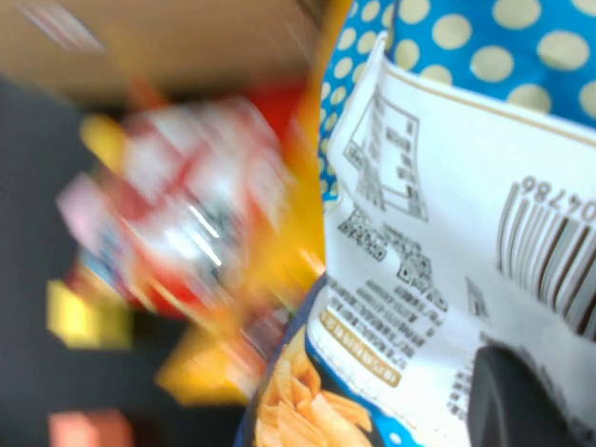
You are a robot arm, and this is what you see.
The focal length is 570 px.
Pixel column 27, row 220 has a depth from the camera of 22 inches.
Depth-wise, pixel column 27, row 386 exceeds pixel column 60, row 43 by 7 inches.
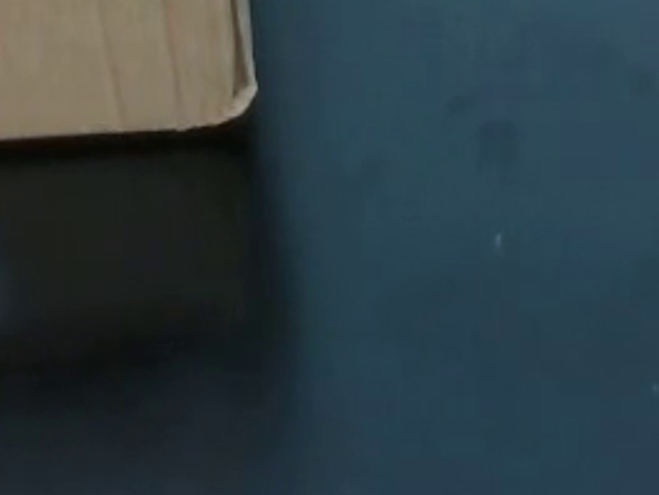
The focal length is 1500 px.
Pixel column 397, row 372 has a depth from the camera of 17 inches.
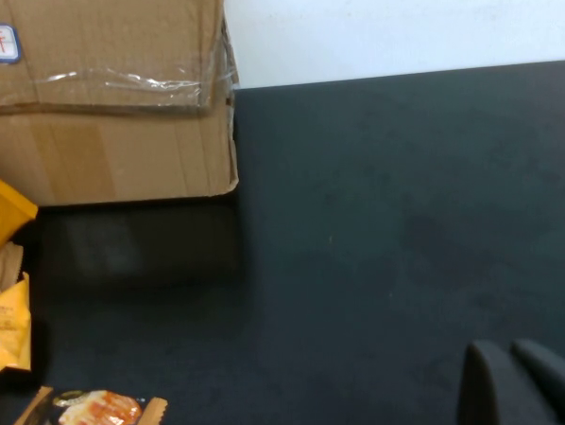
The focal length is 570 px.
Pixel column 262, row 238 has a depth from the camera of 18 inches.
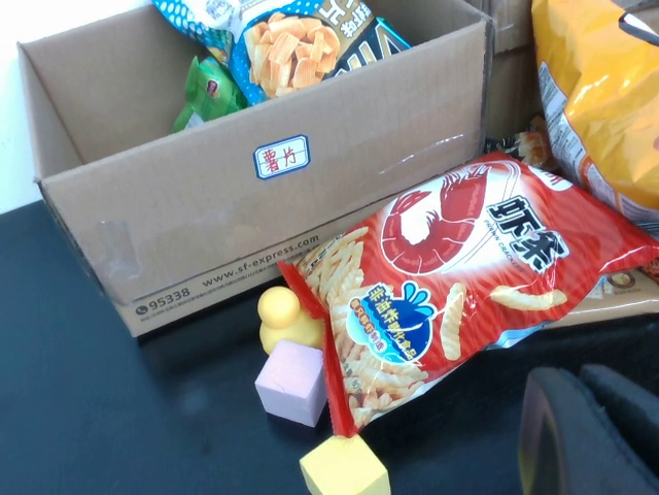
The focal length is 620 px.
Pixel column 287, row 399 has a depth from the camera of 15 inches.
